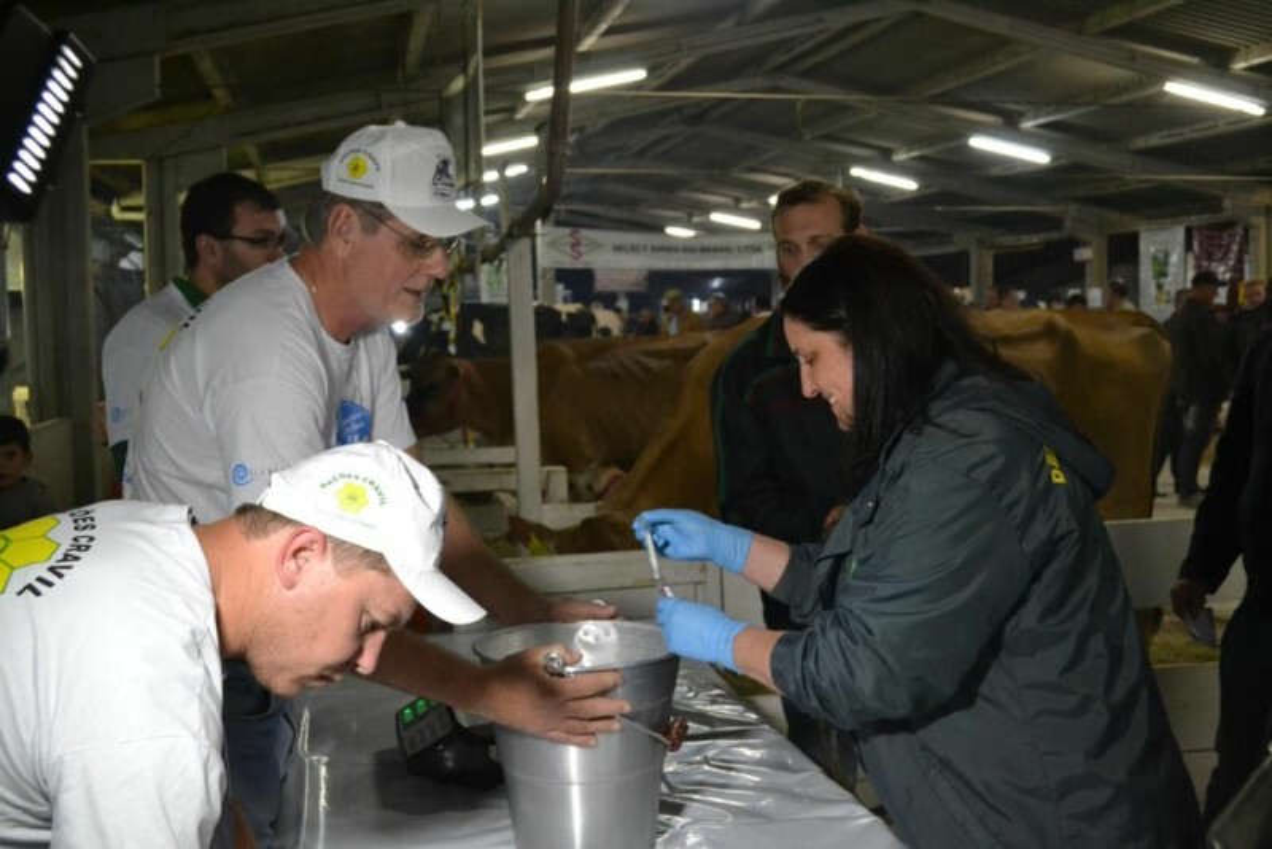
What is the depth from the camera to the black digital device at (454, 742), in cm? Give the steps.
Opposite edges: (395, 731), (496, 754)
Physical size across the line of sight: about 16.0 cm
Size in pixels = sqrt((496 - 395)^2 + (754 - 731)^2) = 104 px
Focal length: about 1290 px
Depth = focal length * physical size / size in pixels = 1290 * 16.0 / 104 = 198.5 cm
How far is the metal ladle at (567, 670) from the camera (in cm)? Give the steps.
Opposite edges: (544, 656), (679, 744)
Physical size across the line of sight: about 21.4 cm
Size in pixels = sqrt((679 - 544)^2 + (744 - 656)^2) = 161 px
Depth = focal length * physical size / size in pixels = 1290 * 21.4 / 161 = 171.5 cm
